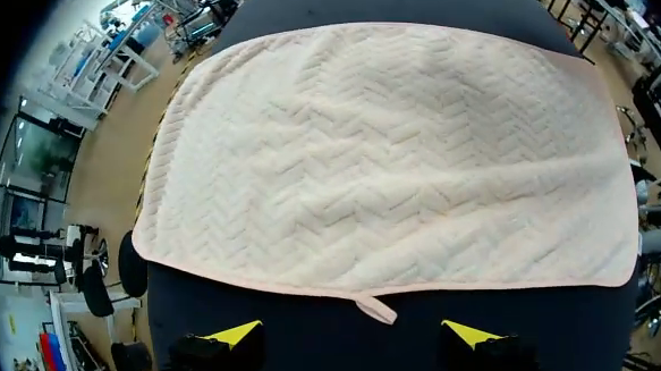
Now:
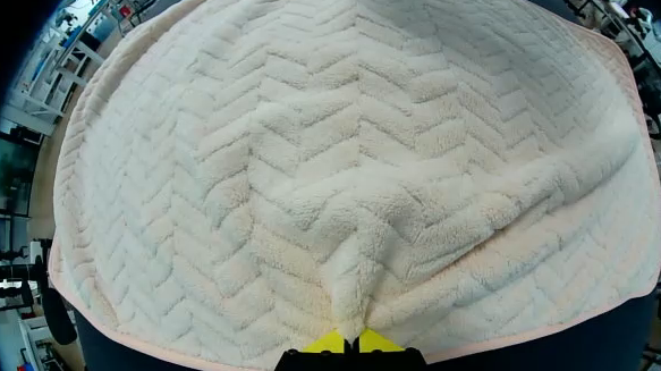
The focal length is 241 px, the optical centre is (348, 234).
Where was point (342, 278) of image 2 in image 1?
[344, 232]
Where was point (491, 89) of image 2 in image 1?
[442, 129]
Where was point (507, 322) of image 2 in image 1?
[441, 270]
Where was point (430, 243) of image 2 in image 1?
[389, 217]
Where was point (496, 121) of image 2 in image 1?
[441, 151]
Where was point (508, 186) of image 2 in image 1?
[440, 188]
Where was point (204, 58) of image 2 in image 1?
[271, 106]
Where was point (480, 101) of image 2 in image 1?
[432, 139]
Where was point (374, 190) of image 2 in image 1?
[362, 190]
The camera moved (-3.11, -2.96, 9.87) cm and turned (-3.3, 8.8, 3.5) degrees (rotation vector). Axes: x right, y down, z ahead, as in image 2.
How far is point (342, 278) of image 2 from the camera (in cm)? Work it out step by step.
Same point in image 1: (344, 232)
Lens distortion: small
Corrected for the turn = (344, 232) rotated by (3.3, -8.8, -3.5) degrees = (306, 219)
Parallax in y = 219 − 278 = -59 px
Pixels from centre = 219 − 234 = -15 px
Depth = (focal length × move down − pixels from centre × move ahead) / parallax = (241 × (-2.96) − (-15) × 9.87) / (-59) = (-713.36 − (-148.05)) / (-59) = -565.31 / (-59) = 9.6 cm
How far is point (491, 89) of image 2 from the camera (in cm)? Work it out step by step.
Same point in image 1: (442, 129)
Lens distortion: too large to triangulate
Depth ≈ 9.9 cm
